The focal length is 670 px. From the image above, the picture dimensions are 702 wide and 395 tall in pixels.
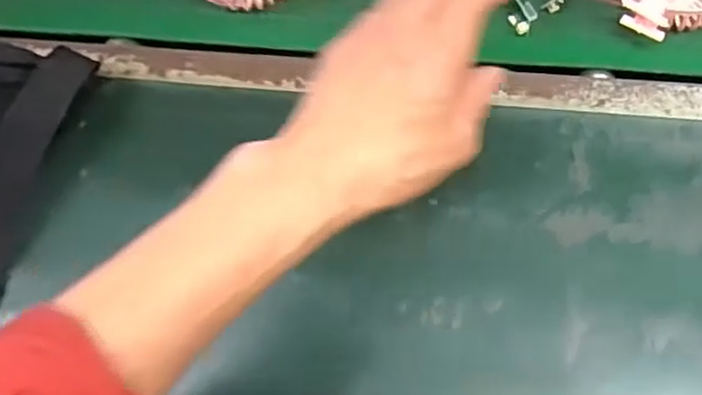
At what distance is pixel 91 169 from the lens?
0.458 meters

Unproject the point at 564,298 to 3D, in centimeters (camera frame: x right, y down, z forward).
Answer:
(11.8, 5.7, 36.1)

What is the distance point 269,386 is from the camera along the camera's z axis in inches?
15.46

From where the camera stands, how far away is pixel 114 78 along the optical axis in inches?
18.28

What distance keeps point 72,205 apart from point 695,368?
367mm

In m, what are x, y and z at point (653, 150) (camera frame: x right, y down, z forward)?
(0.182, -0.027, 0.376)

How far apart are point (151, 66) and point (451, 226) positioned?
8.90 inches

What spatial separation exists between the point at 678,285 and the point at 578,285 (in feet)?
0.181

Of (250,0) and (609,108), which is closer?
(609,108)

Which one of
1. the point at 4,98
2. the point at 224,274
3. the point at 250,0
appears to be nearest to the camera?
the point at 224,274

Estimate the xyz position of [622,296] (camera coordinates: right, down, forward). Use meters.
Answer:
(0.149, 0.056, 0.353)

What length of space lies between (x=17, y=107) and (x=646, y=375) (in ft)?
1.239

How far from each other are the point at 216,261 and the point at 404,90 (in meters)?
0.105

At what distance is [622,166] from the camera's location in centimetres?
37.8

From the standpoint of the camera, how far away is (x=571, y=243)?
1.216 feet

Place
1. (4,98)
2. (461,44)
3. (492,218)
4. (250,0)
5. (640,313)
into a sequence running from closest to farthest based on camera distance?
(461,44)
(640,313)
(492,218)
(4,98)
(250,0)

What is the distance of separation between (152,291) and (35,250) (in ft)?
0.639

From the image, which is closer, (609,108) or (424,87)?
(424,87)

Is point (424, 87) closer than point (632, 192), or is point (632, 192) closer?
point (424, 87)

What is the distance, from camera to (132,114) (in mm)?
478

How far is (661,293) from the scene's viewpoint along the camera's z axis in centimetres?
34.8

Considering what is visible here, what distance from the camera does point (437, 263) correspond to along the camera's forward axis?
0.383 m

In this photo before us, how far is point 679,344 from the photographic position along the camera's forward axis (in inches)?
13.24
